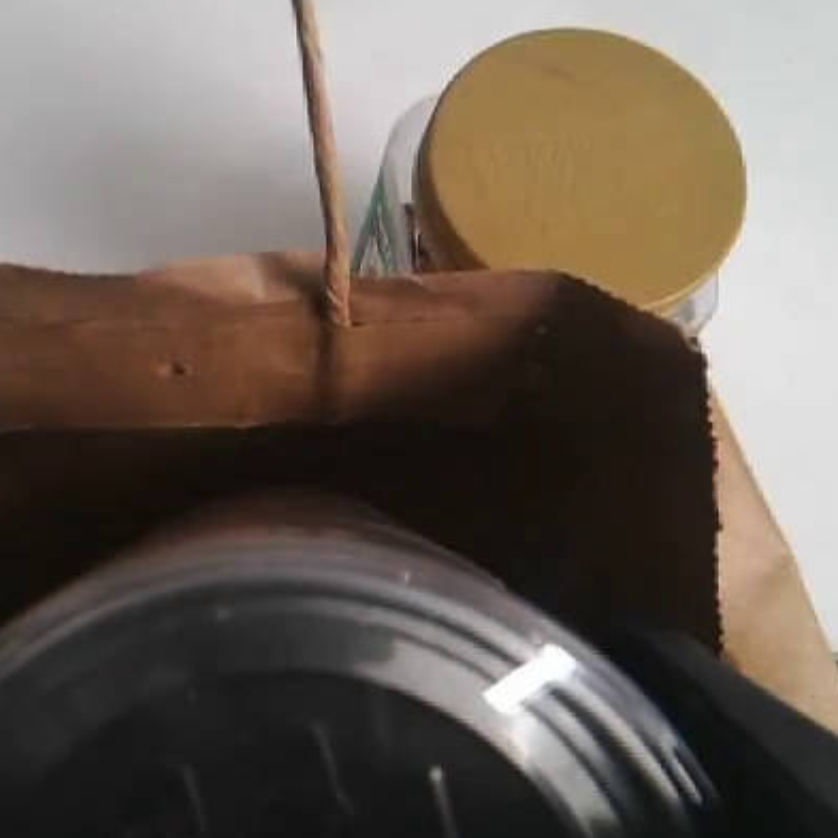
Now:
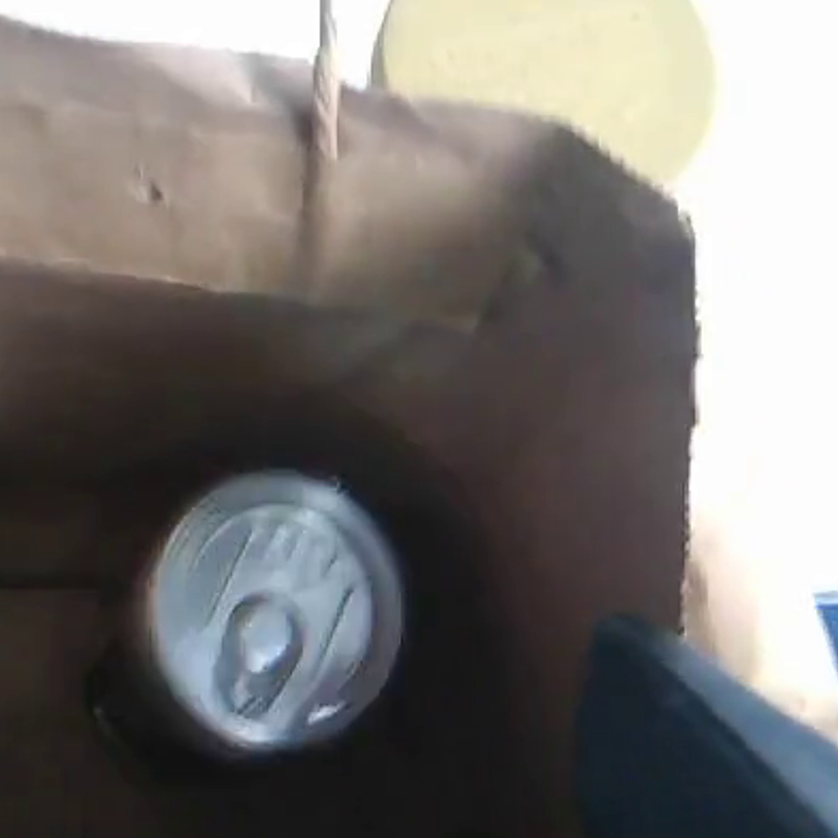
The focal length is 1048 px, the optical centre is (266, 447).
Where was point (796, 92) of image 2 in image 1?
[826, 178]
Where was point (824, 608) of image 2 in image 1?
out of view
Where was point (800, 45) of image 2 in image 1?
[831, 133]
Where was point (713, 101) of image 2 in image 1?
[742, 203]
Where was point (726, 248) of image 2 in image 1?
[756, 326]
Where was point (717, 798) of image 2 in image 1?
on the gripper
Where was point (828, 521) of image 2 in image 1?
out of view
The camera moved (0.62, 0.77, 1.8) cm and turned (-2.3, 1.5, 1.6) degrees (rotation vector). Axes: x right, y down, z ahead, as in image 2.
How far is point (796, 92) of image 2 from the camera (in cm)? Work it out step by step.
Same point in image 1: (826, 178)
Lens distortion: small
Without the rotation = (826, 178) rotated by (2.3, -1.5, -1.6) degrees = (789, 121)
Parallax in y = 121 - 92 = 29 px
Pixels from centre = 121 - 447 = -326 px
Depth = (focal length * move down - pixels from centre * move ahead) / parallax = (1048 * 0.77 - (-326) * 1.8) / 29 = (806.96 - (-586.8)) / 29 = 1393.76 / 29 = 48.1 cm
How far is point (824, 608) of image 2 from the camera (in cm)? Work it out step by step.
Same point in image 1: out of view, so can't triangulate
Depth by eye ≈ 40.2 cm
